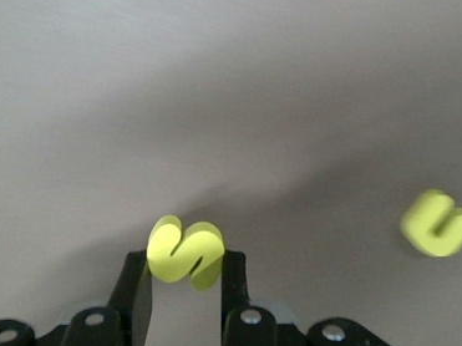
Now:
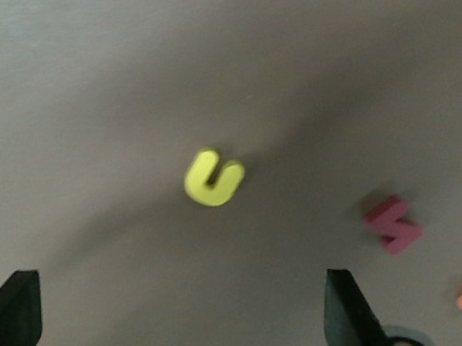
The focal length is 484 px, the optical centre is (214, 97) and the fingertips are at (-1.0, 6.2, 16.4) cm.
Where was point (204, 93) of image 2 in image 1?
[442, 130]
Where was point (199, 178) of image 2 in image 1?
[424, 223]
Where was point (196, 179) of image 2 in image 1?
[420, 224]
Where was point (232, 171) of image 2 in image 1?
out of view
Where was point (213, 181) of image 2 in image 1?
[439, 229]
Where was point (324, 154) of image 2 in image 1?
out of view
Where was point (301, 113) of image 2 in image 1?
out of view
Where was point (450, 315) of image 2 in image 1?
out of view
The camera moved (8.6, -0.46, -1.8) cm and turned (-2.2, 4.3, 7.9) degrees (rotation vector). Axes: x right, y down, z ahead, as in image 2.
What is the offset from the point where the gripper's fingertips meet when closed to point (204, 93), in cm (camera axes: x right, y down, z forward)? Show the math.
Same point in image 1: (442, 130)
Lens distortion: small
Corrected for the turn = (442, 130) rotated by (2.2, -4.3, -7.9) degrees = (400, 83)
Disparity in x = 400 − 204 = 196 px
Pixels from centre = 400 − 214 = 186 px
Depth = (focal length × move right − pixels from centre × move ahead) ÷ disparity = (484 × 8.6 − 186 × (-1.8)) ÷ 196 = (4162.4 − (-334.8)) ÷ 196 = 4497.2 ÷ 196 = 22.9 cm
Right of the camera = (x − centre x) × depth ÷ focal length = (204 − 214) × 22.9 ÷ 484 = -0.5 cm
Down from the camera = (y − centre y) × depth ÷ focal length = (93 − 97) × 22.9 ÷ 484 = -0.2 cm
Offset = (right, down, depth) − fingertips = (-0.5, -0.2, 22.9) − (-1.0, 6.2, 16.4) = (0.5, -6.4, 6.5) cm
Is that point where the fingertips would close? no
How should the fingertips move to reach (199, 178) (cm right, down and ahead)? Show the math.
Same point in image 1: (424, 223)
Lens distortion: small
Corrected for the turn = (424, 223) rotated by (2.2, -4.3, -7.9) degrees = (394, 174)
Disparity in x = 394 − 199 = 195 px
Pixels from centre = 394 − 214 = 180 px
Depth = (focal length × move right − pixels from centre × move ahead) ÷ disparity = (484 × 8.6 − 180 × (-1.8)) ÷ 195 = (4162.4 − (-324)) ÷ 195 = 4486.4 ÷ 195 = 23.0 cm
Right of the camera = (x − centre x) × depth ÷ focal length = (199 − 214) × 23.0 ÷ 484 = -0.7 cm
Down from the camera = (y − centre y) × depth ÷ focal length = (178 − 97) × 23.0 ÷ 484 = 3.8 cm
Offset = (right, down, depth) − fingertips = (-0.7, 3.8, 23.0) − (-1.0, 6.2, 16.4) = (0.3, -2.4, 6.6) cm
Is that point where the fingertips would close? no
